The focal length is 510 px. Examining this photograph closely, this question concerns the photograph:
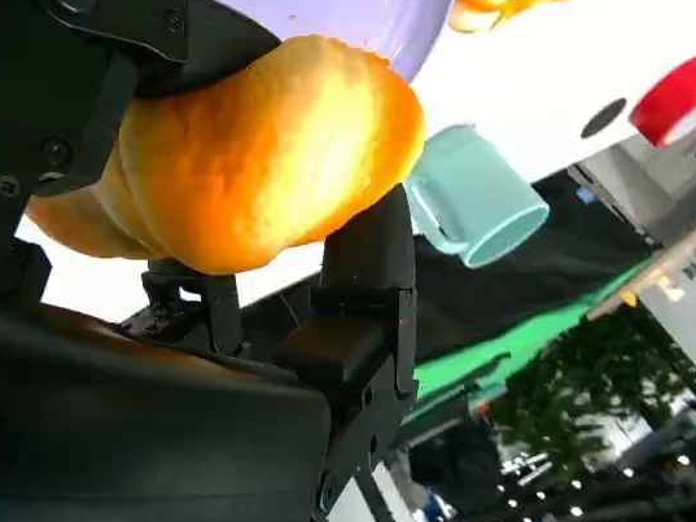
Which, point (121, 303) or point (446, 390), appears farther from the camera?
point (446, 390)

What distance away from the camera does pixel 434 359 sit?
757 millimetres

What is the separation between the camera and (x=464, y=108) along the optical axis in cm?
38.9

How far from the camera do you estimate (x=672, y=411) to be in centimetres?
355.1

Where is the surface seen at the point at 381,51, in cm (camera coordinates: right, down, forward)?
(1.8, -11.4, 27.8)

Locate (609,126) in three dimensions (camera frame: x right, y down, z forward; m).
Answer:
(0.296, -0.153, 0.578)

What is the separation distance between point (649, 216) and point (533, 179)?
154.2cm

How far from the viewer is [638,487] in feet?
12.564

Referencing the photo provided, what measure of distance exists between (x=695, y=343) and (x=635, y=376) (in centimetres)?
166.3

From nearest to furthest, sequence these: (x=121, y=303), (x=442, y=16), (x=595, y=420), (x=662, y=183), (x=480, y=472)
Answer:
(x=442, y=16) < (x=121, y=303) < (x=662, y=183) < (x=480, y=472) < (x=595, y=420)

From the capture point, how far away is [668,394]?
3.560m

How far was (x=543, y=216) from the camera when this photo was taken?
398mm

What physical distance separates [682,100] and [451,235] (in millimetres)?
339

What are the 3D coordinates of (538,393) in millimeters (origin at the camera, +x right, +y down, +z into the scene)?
(1447, 1008, 3850)

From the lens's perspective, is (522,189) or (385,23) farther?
(522,189)

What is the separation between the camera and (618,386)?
3658mm

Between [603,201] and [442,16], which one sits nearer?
[442,16]

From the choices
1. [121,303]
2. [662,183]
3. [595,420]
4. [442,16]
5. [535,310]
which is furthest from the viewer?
[595,420]

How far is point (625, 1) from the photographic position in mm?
379

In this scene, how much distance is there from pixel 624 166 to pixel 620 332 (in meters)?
2.145

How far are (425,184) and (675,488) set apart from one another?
14.581 ft

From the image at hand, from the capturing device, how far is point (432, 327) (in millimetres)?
777

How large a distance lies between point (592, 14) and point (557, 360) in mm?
3859
